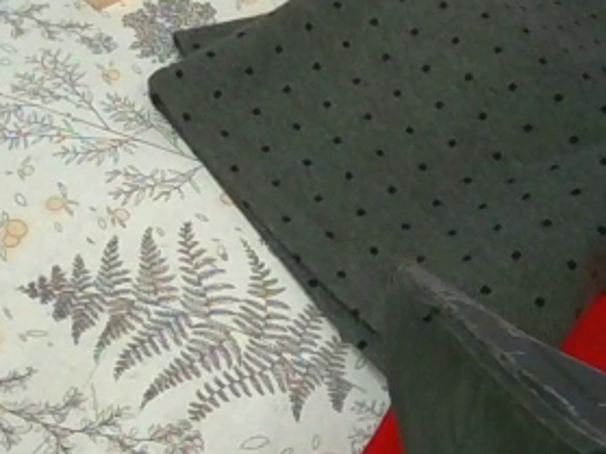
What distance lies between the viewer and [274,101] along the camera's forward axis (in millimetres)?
502

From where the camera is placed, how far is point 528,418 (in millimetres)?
90

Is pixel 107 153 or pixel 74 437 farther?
pixel 107 153

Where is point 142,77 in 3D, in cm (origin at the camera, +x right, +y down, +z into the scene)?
(-9.2, -8.5, 52.5)

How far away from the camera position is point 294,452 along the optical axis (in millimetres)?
407

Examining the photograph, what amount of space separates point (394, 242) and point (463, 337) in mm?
351

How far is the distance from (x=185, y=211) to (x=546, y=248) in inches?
6.76

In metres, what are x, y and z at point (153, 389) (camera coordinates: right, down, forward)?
(-0.067, 0.071, 0.413)

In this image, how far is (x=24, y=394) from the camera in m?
0.40

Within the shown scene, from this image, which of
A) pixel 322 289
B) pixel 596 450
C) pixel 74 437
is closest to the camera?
pixel 596 450

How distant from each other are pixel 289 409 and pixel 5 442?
0.403ft

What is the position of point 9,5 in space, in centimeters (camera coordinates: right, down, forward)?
(-17.8, -13.4, 54.5)

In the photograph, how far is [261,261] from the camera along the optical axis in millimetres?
463

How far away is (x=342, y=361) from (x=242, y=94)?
154 mm

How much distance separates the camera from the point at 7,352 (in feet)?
1.35

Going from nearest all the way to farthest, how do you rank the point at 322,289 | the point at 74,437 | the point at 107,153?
the point at 74,437
the point at 322,289
the point at 107,153

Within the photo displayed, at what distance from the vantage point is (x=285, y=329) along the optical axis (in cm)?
44.2

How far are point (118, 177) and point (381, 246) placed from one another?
0.453 feet

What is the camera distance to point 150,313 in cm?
43.6

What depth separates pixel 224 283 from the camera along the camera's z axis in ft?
1.48

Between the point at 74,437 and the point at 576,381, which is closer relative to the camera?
the point at 576,381
